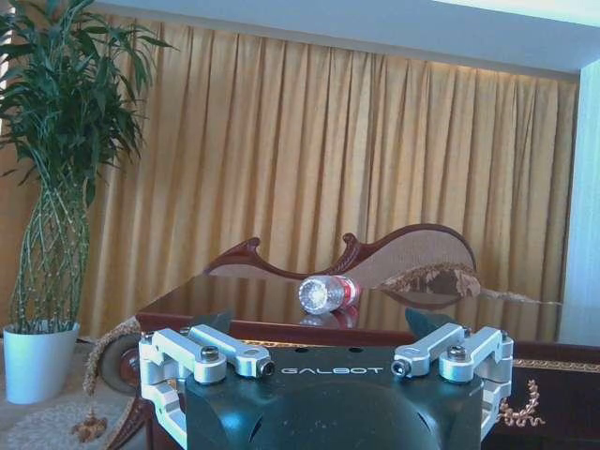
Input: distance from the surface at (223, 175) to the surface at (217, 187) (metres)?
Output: 0.10m
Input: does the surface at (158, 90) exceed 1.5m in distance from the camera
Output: yep
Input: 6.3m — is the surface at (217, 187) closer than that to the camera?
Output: yep
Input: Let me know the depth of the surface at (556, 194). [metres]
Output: 2.95m
